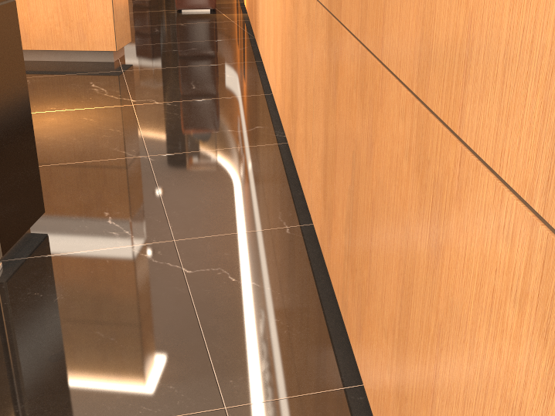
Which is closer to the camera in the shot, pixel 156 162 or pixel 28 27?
pixel 156 162

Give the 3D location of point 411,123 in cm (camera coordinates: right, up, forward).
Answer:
(24, 15, 127)

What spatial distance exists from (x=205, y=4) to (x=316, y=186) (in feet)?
19.6

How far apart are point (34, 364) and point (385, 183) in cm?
120

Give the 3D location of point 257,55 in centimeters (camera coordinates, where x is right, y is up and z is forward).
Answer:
(-17, 130, 581)

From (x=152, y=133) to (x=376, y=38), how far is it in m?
2.62

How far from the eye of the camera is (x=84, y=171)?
3.39 meters

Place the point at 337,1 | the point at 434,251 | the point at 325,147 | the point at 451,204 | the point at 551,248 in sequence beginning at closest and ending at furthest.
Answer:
the point at 551,248, the point at 451,204, the point at 434,251, the point at 337,1, the point at 325,147

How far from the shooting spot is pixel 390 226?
4.76 ft

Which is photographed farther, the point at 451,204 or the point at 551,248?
the point at 451,204

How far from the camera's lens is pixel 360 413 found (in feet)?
6.08

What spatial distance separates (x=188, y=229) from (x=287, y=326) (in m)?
0.79

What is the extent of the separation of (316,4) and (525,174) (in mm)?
1692

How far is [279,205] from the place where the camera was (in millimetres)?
3041

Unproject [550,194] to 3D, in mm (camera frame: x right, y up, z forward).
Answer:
(292, 15, 754)

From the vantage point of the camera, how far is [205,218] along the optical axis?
2.91 metres

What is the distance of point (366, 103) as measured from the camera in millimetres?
1640

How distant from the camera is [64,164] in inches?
137

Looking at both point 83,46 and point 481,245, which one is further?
point 83,46

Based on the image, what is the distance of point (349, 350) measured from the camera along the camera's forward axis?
82.5 inches

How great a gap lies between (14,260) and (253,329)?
3.35 feet

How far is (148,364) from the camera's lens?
2017 mm

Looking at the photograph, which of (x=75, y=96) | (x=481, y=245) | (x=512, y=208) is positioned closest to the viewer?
(x=512, y=208)
